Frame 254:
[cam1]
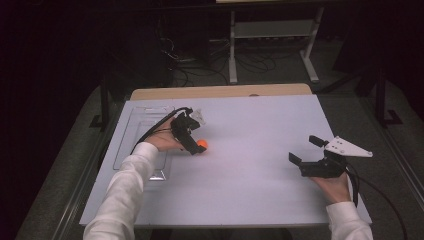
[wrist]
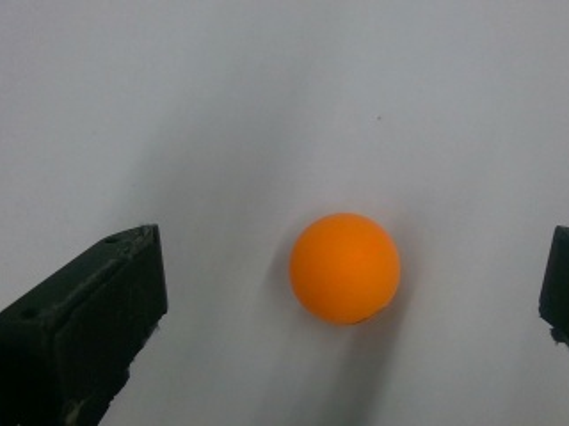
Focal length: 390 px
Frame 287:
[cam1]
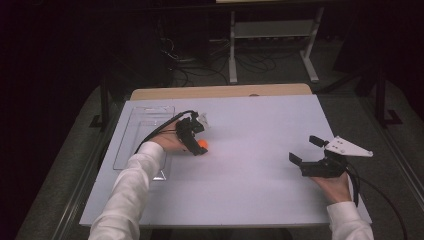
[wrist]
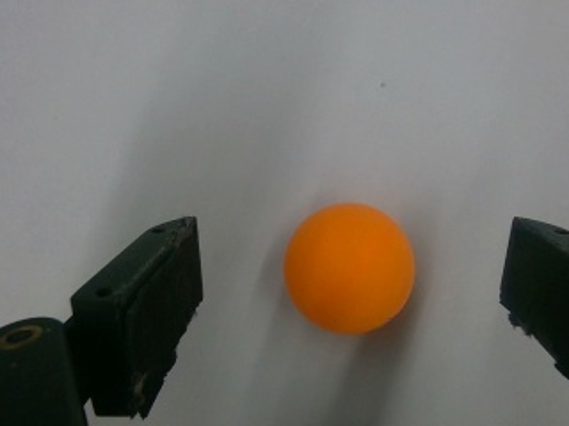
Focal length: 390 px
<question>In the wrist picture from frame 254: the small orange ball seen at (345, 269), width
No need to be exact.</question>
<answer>The width across the small orange ball seen at (345, 269) works out to 4 cm.</answer>
